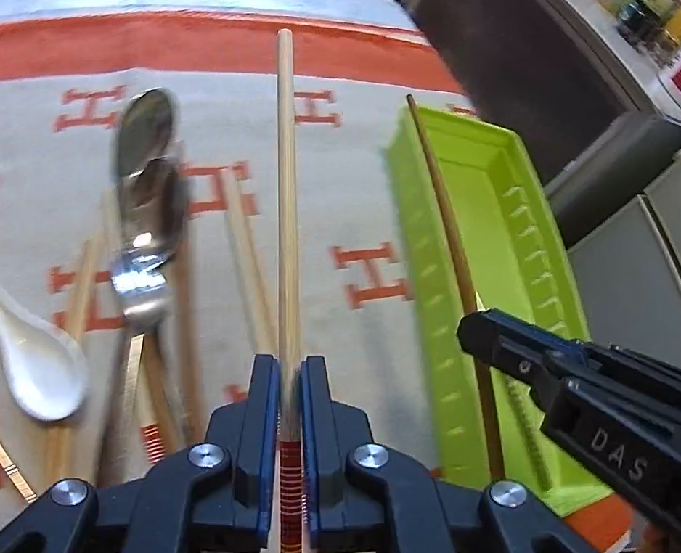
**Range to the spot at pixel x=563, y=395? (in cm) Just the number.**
10.6

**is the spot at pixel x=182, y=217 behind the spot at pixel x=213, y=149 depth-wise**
No.

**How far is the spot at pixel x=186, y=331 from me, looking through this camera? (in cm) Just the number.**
23.1

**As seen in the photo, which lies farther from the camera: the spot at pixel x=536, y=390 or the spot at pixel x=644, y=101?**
spot at pixel x=644, y=101

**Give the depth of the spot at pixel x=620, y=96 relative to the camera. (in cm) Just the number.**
53.3

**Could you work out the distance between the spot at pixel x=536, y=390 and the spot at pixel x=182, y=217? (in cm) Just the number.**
20.3

